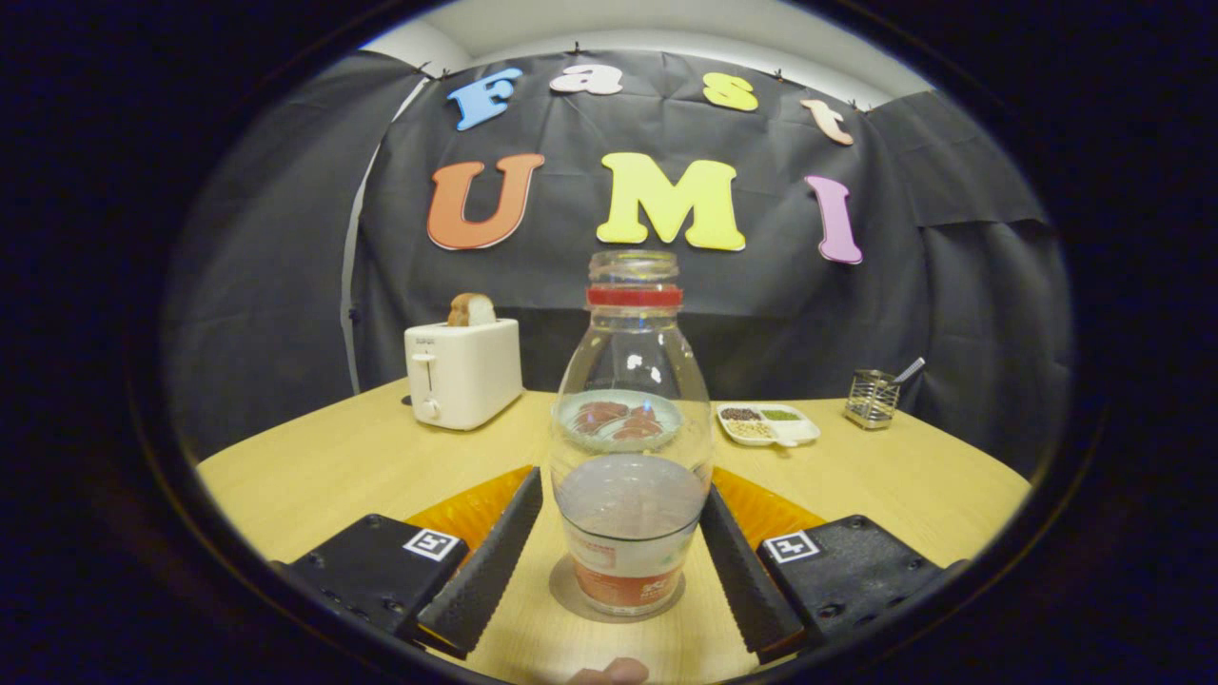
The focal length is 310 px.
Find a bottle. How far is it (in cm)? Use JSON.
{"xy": [632, 407], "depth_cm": 9.4}
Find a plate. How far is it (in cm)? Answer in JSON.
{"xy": [598, 440], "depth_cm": 9.5}
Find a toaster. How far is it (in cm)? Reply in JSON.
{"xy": [462, 358], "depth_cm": 38.0}
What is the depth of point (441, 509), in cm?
9.2
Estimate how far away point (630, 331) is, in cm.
9.9
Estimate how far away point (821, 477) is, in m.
0.285
